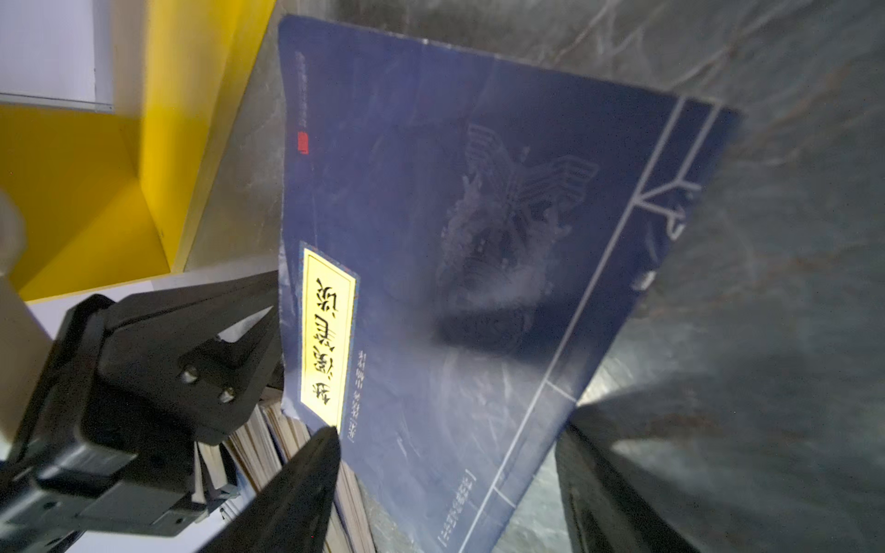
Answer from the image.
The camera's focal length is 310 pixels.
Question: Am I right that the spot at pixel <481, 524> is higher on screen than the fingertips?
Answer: No

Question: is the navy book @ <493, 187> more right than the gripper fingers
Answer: Yes

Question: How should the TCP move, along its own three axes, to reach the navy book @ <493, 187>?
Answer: Right by 1.3 cm, up by 6.9 cm and forward by 1.7 cm

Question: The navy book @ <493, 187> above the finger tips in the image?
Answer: Yes

